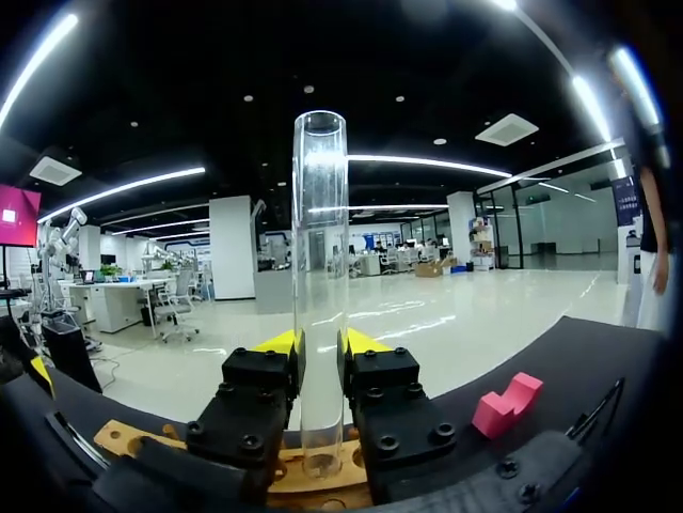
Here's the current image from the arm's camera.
The distance from the camera to the surface at (458, 128) is 2.90m.
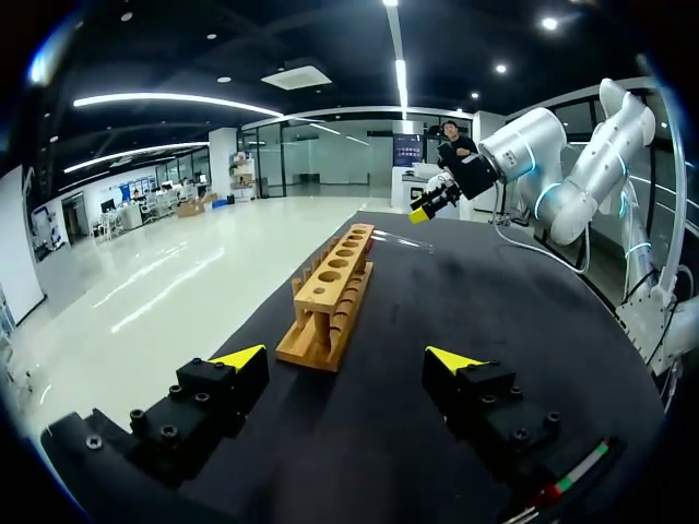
The distance from the camera to the surface at (511, 108) is 3.27m.
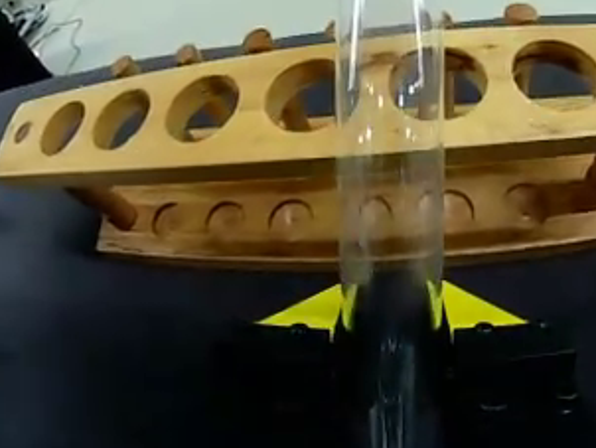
The distance from the camera to the surface at (415, 352) is 0.09m.
